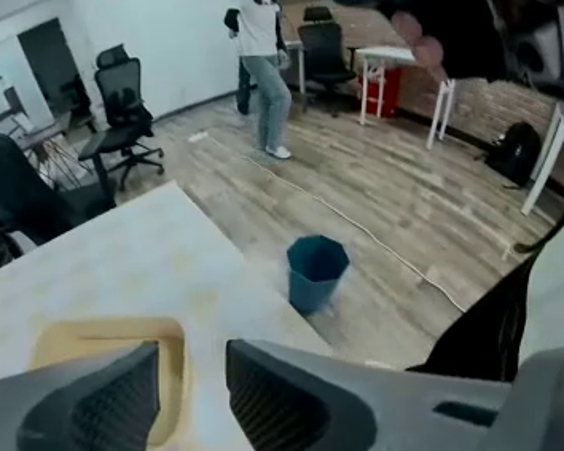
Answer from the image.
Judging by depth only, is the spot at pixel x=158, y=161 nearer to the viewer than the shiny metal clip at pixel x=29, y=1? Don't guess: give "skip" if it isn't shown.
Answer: skip
